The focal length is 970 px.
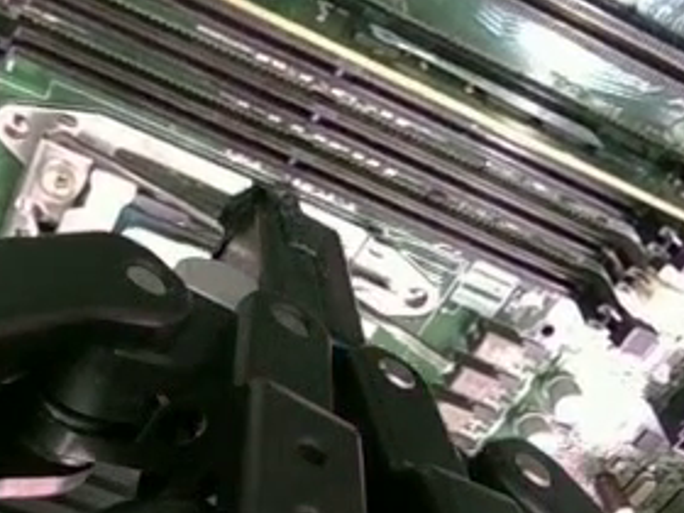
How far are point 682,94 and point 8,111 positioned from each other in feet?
0.433

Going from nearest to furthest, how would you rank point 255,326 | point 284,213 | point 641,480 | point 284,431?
1. point 284,431
2. point 255,326
3. point 284,213
4. point 641,480

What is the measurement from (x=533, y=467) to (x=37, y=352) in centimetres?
6.5

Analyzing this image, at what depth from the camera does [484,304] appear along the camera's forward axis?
0.226m

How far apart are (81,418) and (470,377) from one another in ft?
0.441

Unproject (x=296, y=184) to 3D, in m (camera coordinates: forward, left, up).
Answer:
(0.208, 0.010, 0.015)

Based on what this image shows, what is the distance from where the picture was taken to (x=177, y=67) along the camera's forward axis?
0.189 meters

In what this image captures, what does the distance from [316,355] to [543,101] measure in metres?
0.103

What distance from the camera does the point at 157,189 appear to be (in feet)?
0.657

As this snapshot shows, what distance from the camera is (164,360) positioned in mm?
111

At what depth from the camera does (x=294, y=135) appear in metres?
0.203

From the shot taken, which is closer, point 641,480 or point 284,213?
point 284,213

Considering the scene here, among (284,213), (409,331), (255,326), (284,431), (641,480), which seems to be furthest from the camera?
(641,480)

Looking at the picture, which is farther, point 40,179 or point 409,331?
point 409,331

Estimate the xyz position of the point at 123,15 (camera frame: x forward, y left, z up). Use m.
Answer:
(0.183, 0.042, 0.046)

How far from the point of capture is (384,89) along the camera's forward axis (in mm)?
194

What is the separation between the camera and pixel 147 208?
20.1cm

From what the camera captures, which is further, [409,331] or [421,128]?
[409,331]

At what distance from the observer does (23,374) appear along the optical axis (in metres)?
0.105

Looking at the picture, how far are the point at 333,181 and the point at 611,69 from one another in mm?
58

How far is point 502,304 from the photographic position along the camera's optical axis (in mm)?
227

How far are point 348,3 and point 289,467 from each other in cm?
11.4

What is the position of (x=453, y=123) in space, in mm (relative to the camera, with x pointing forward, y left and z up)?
(200, -22, 26)
